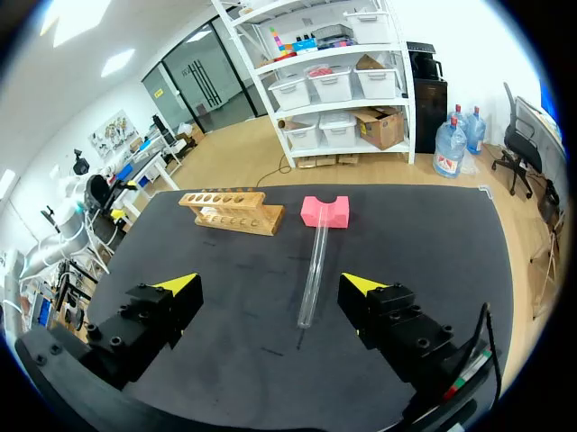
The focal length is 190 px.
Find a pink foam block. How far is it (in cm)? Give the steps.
Position in the image: (337, 211)
Opposite edges: (300, 212), (348, 212)
Span in the image = 348 - 300 = 48 px
Physical span ~ 8.3 cm
Distance = focal length * physical span / span in the image = 190 * 8.3 / 48 = 32.9 cm
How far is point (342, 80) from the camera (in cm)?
102.5
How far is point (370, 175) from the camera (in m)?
1.39
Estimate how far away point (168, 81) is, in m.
3.13
